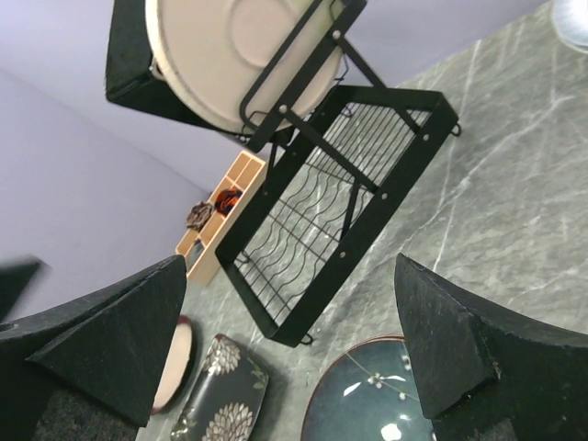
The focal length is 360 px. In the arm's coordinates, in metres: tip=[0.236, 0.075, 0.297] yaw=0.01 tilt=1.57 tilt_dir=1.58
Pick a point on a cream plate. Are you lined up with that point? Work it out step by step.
Cream plate: at (234, 46)
Spot straight below the gripper: (536, 397)
Gap right in the picture ≈ -0.065 m
Gap up in the picture ≈ 0.270 m
Picture right, in the arm's axes = (cos(yaw), sin(yaw)) = (cos(0.01), sin(0.01)) = (1.000, 0.010)
Picture up, in the arm's axes = (-sin(yaw), cos(yaw)) = (-0.010, 1.000)
Move = gap right × picture right + gap up × picture up = -0.065 × (1.000, 0.010) + 0.270 × (-0.010, 1.000) = (-0.068, 0.269) m
New position = tip + move = (0.236, 0.075) + (-0.068, 0.269) = (0.168, 0.344) m
Length of the move = √((-0.068)² + 0.269²) = 0.277 m
Lined up (within 0.02 m)? 0.277 ≥ 0.02, so no
